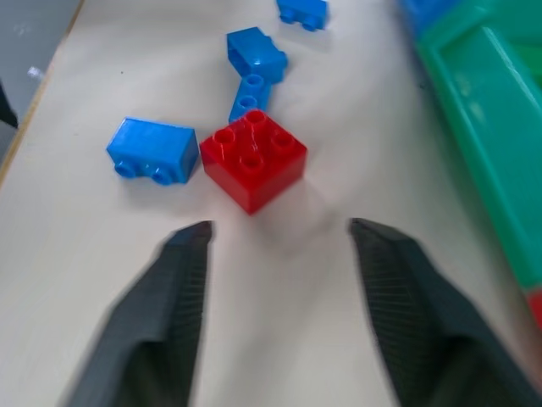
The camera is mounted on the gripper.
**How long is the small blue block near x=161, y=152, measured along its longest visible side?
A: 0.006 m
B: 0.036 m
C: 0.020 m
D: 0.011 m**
B: 0.036 m

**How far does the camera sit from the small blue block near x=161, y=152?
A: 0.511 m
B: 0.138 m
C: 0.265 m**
B: 0.138 m

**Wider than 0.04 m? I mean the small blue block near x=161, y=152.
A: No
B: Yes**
A: No

